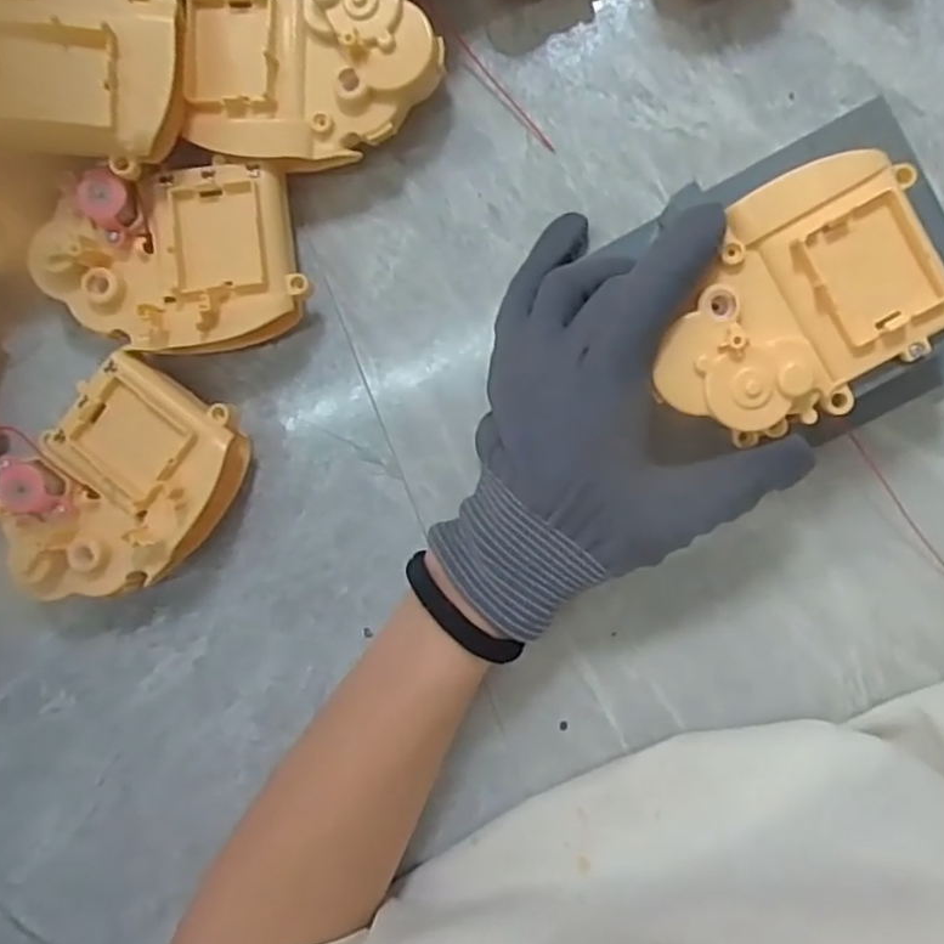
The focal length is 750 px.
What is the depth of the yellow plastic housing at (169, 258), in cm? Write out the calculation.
Edge pixels: (27, 258), (297, 258)
True size: about 10.7 cm
Apparent size = 297 - 27 = 270 px
Depth = focal length * true size / apparent size = 750 * 10.7 / 270 = 29.7 cm
